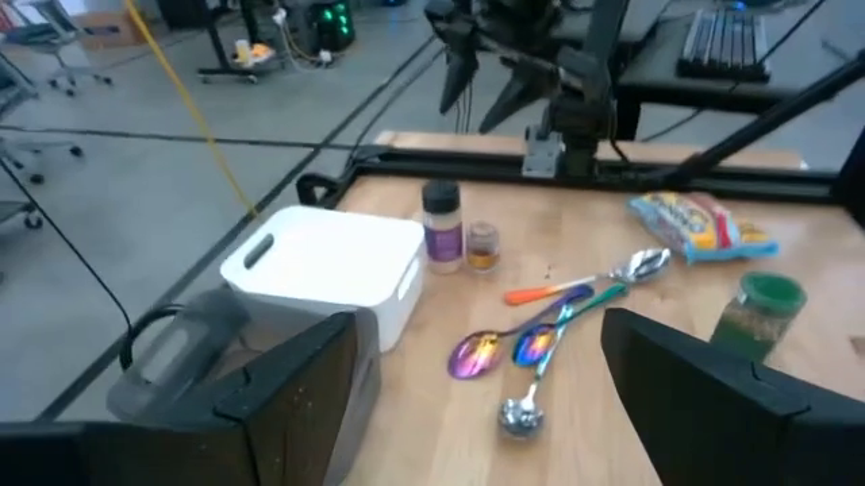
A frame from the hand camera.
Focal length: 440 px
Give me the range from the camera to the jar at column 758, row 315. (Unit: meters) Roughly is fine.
0.34 m.
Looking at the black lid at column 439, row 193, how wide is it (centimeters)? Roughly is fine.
4 cm.
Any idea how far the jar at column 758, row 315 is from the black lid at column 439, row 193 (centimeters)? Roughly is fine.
31 cm.
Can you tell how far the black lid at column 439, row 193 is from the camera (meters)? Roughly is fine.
0.49 m.
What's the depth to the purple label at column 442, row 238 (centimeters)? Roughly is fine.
51 cm.
